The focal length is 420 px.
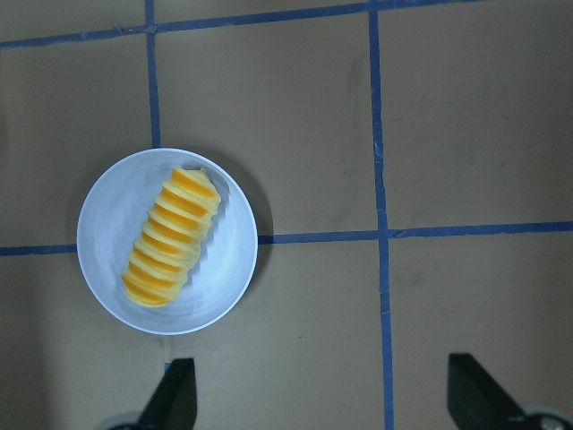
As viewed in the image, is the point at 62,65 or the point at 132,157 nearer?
the point at 132,157

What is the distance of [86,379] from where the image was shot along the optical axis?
493mm

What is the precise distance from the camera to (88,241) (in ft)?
1.516

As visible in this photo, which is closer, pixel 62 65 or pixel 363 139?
pixel 363 139

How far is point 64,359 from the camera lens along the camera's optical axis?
0.494m

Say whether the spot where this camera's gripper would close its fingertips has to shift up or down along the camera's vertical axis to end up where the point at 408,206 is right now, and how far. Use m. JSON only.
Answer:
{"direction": "up", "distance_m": 0.067}

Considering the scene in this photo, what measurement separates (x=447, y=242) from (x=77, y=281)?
0.422 meters

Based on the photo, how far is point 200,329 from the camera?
477mm

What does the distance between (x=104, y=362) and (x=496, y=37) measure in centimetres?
56.2

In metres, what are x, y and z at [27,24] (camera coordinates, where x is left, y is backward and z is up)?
(0.301, -0.476, 0.220)

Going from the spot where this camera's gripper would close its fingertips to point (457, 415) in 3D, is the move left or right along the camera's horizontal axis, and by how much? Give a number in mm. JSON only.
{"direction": "right", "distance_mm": 45}

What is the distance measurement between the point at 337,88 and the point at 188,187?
0.619ft

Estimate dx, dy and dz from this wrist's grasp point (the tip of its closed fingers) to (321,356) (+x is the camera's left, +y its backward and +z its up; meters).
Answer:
(-0.025, -0.302, -0.099)

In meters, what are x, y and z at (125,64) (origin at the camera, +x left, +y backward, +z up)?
(0.182, -0.467, 0.169)

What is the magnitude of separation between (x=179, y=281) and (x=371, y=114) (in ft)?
0.888

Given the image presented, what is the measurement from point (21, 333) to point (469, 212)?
53.6cm

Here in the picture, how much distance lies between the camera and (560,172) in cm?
42.6

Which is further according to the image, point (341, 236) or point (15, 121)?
point (15, 121)

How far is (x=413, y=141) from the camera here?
43.9 cm

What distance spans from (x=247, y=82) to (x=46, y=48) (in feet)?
0.784

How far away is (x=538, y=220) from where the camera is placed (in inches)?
16.96

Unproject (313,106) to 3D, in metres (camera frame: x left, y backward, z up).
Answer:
(-0.027, -0.448, 0.117)

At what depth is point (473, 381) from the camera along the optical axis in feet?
0.411

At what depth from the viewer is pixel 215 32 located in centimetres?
45.4

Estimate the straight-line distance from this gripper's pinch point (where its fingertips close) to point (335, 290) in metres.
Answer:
0.300
